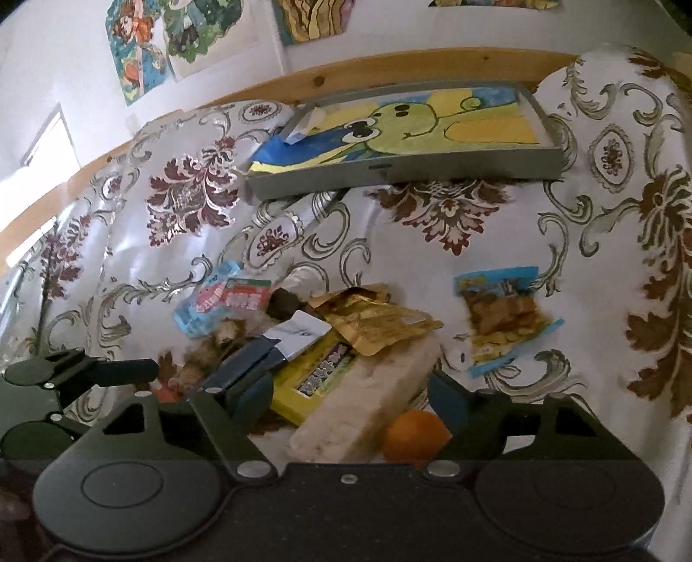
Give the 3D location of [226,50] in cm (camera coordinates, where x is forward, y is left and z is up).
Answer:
(51.2, 26.8, 53.9)

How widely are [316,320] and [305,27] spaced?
574 mm

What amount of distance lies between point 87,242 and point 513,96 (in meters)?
0.67

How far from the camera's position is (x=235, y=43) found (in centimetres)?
49.7

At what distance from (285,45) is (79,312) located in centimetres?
59.0

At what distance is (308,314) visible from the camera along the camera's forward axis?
263 millimetres

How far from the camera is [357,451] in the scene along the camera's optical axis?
153mm

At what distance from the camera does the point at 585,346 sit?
0.16m

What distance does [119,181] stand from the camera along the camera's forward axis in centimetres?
41.9

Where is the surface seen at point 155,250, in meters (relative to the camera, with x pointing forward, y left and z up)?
(0.359, 0.250, 0.062)

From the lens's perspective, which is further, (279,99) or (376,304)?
(279,99)

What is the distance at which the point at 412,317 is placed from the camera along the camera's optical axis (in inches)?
8.71

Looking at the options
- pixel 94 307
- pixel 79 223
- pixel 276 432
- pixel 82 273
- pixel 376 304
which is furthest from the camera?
pixel 79 223

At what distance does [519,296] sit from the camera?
216 mm

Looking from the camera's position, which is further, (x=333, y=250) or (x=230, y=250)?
(x=230, y=250)

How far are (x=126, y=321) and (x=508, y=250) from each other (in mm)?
370

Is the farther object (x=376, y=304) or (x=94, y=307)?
(x=94, y=307)

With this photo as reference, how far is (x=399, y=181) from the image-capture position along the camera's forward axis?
307 millimetres

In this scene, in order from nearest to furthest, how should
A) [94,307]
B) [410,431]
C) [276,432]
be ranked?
[410,431], [276,432], [94,307]

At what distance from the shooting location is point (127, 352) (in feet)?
0.82

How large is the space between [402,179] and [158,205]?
1.072 ft

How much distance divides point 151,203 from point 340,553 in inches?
18.46

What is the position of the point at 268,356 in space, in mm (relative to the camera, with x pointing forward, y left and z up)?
(216, 56, -40)
